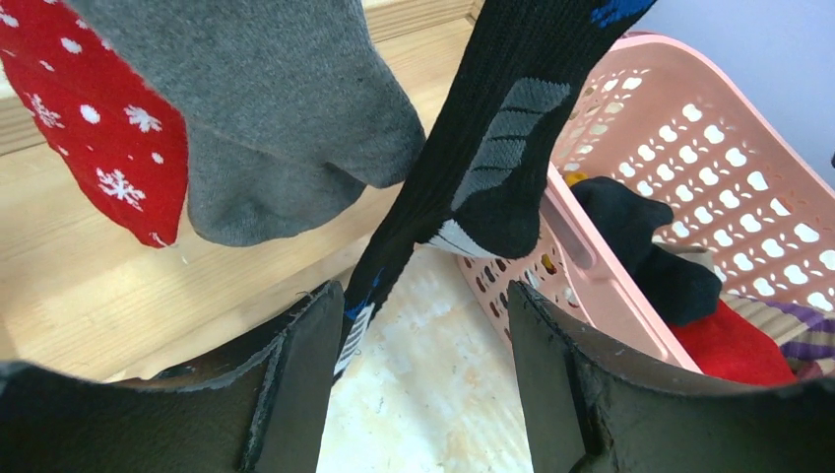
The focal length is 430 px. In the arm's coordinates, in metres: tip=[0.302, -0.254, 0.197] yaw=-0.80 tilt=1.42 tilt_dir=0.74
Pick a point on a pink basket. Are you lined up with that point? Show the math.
Pink basket: at (665, 132)
Where the gripper would land, going straight down: (368, 394)
Error right in the image ≈ 0.205 m
Error up in the image ≈ 0.181 m
Image right, in the arm's axes = (cos(yaw), sin(yaw)) = (cos(-0.80), sin(-0.80)) = (0.697, -0.717)
Image up, in the arm's axes = (-sin(yaw), cos(yaw)) = (0.717, 0.697)
Move = error right × image right + error up × image up = 0.205 × (0.697, -0.717) + 0.181 × (0.717, 0.697) = (0.273, -0.021) m
Target = tip + move = (0.302, -0.254) + (0.273, -0.021) = (0.575, -0.275) m
Length of the move = √(0.273² + (-0.021)²) = 0.274 m
Lined up (within 0.02 m)? 0.274 ≥ 0.02, so no
